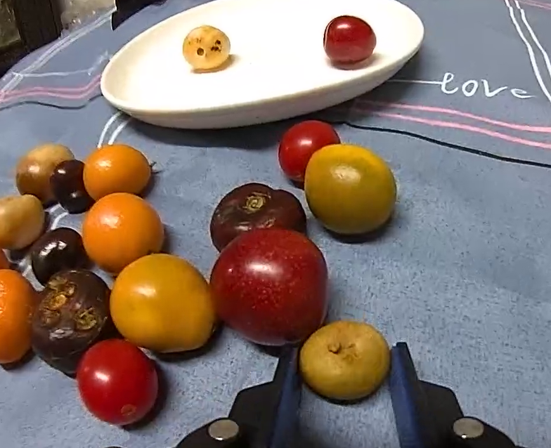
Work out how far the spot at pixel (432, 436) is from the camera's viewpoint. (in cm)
6.9 cm

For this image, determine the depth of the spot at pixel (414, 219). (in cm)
16.9 cm

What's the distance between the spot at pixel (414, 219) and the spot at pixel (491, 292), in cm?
4.9 cm

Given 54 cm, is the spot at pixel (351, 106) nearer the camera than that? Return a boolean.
True

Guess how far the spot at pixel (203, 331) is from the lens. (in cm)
13.3 cm

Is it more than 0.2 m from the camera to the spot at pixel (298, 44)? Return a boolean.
True

